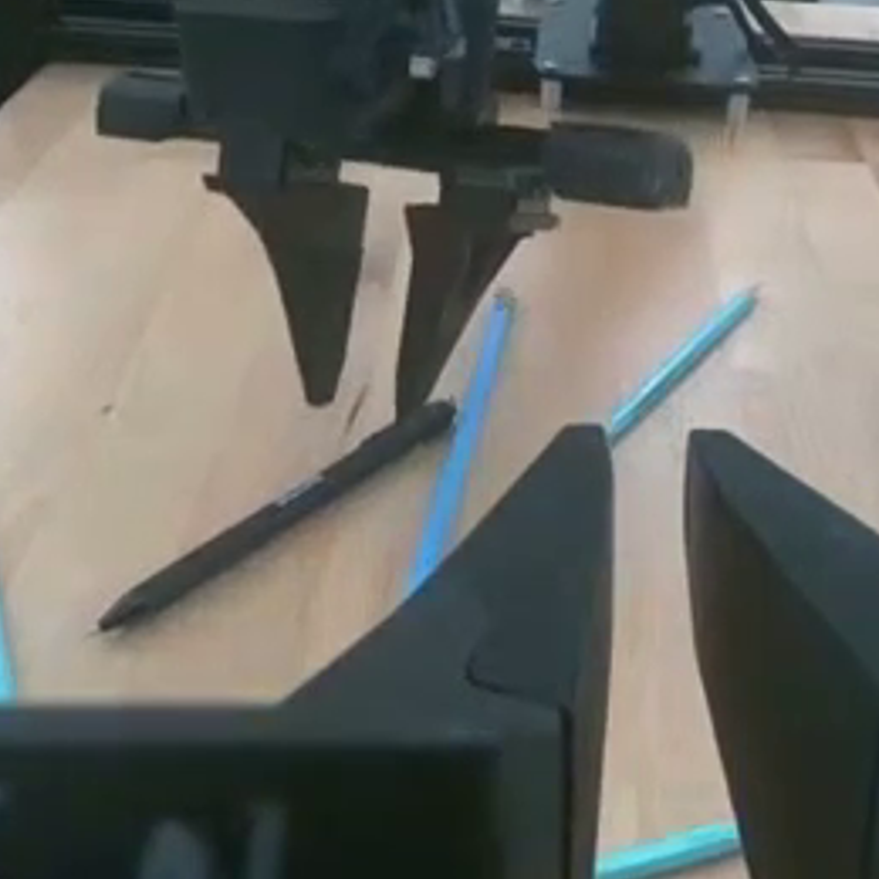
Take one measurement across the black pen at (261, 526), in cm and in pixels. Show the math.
Actual size ≈ 13.7 cm
Endpoints: (100, 630), (450, 406)
Size in the image = √((450 - 100)² + (630 - 406)²) = 416 px
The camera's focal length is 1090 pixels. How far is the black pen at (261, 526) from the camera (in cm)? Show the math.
Depth = focal length · actual size / size in the image = 1090 · 13.7 / 416 = 35.9 cm
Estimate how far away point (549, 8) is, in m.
0.673
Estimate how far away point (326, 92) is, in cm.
26.9
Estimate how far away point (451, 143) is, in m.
0.319
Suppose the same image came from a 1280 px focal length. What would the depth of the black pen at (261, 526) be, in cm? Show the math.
Depth = focal length · actual size / size in the image = 1280 · 13.7 / 416 = 42.2 cm
